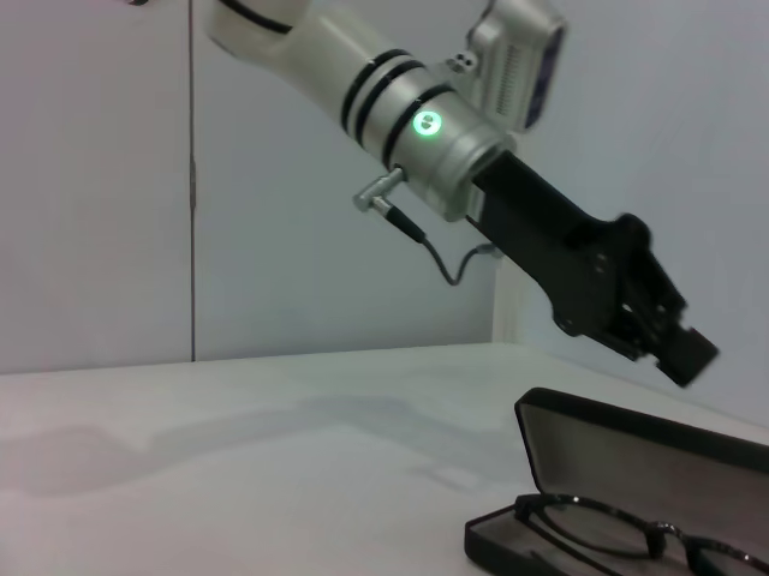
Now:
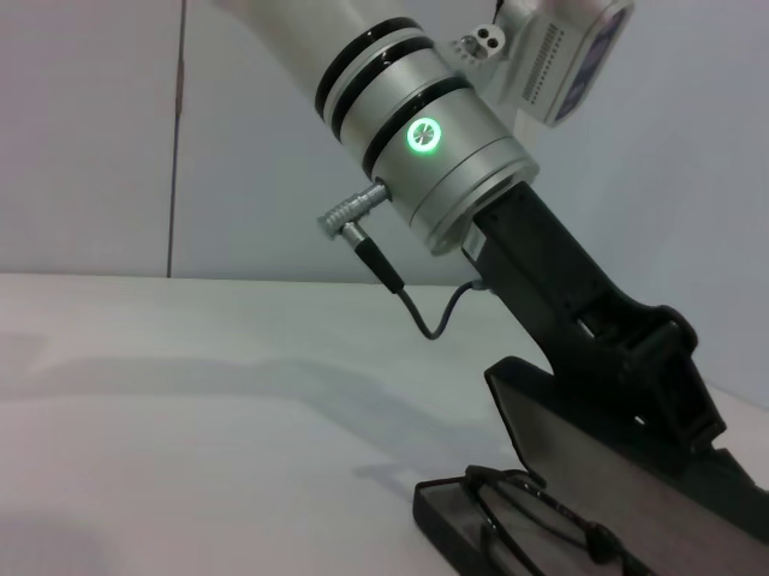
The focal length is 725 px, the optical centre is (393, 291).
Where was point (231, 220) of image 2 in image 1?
[252, 298]
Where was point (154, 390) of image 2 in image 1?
[206, 459]
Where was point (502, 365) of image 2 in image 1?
[529, 394]
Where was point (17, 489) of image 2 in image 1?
[104, 554]
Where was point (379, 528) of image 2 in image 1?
[435, 560]
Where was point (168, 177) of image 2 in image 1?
[192, 264]
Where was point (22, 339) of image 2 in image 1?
[76, 425]
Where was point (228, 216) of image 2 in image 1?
[249, 295]
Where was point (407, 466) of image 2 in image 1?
[451, 505]
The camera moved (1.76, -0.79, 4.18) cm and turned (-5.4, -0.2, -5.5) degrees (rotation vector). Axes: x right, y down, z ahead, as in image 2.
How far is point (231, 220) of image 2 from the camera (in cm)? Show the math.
Same point in image 1: (252, 298)
Lens distortion: small
With the camera's turn undone = (252, 298) rotated by (5.4, 0.2, 5.5) degrees = (257, 216)
Parallax in x = 257 - 231 = 26 px
Pixels from centre = 257 - 393 = -136 px
Depth = (focal length * move right - pixels from centre * move ahead) / parallax = (725 * 1.76 - (-136) * 4.18) / 26 = (1276 - (-568.48)) / 26 = 1844.48 / 26 = 70.9 cm
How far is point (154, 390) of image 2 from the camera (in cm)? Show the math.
Same point in image 1: (206, 459)
Lens distortion: small
With the camera's turn undone = (206, 459) rotated by (5.4, 0.2, 5.5) degrees = (200, 370)
Parallax in x = 200 - 154 = 46 px
Pixels from centre = 200 - 393 = -193 px
Depth = (focal length * move right - pixels from centre * move ahead) / parallax = (725 * 1.76 - (-193) * 4.18) / 46 = (1276 - (-806.74)) / 46 = 2082.74 / 46 = 45.3 cm
